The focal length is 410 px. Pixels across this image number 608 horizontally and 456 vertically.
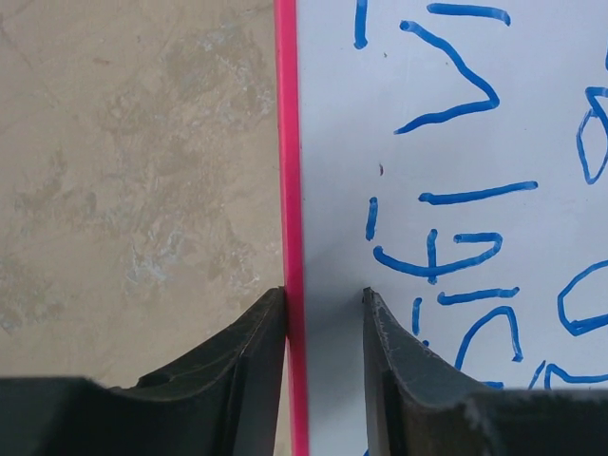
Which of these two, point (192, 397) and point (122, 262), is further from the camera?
point (122, 262)

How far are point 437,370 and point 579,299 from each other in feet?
0.45

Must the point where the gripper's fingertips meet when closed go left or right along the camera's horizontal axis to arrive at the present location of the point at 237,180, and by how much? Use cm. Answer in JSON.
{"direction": "left", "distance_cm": 5.8}

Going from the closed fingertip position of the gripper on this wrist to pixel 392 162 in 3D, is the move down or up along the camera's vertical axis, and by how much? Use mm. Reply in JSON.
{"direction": "up", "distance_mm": 49}

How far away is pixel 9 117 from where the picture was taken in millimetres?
362

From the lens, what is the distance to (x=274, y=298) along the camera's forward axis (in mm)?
131

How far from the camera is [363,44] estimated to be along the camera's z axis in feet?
0.44

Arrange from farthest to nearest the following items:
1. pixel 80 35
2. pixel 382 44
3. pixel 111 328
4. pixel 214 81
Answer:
pixel 111 328, pixel 80 35, pixel 214 81, pixel 382 44

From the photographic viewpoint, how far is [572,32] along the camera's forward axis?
5.86 inches

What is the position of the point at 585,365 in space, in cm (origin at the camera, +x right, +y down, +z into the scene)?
(13.6, 6.6, 18.2)

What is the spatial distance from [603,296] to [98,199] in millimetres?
360

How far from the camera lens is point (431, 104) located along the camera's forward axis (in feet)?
0.47

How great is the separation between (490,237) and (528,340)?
0.06 m

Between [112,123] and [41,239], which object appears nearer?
[112,123]

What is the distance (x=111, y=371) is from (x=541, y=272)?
1.200 feet

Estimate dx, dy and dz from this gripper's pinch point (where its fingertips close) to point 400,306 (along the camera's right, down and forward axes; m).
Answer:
(0.030, 0.005, 0.007)

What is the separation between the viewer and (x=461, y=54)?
142 mm

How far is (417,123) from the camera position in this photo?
14.3 cm

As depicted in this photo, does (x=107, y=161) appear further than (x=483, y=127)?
Yes

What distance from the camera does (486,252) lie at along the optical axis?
0.520 ft

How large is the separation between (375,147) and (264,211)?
0.18 m

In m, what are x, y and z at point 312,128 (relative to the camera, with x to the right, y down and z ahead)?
(0.003, -0.033, 0.136)

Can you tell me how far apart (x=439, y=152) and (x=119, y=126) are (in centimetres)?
27.7

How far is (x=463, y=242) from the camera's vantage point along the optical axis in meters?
0.15

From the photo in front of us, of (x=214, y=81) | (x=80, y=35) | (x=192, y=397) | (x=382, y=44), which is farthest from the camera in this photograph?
(x=80, y=35)

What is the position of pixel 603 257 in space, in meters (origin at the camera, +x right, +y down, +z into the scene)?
(0.136, 0.014, 0.171)

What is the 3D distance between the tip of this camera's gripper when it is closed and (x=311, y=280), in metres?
0.009
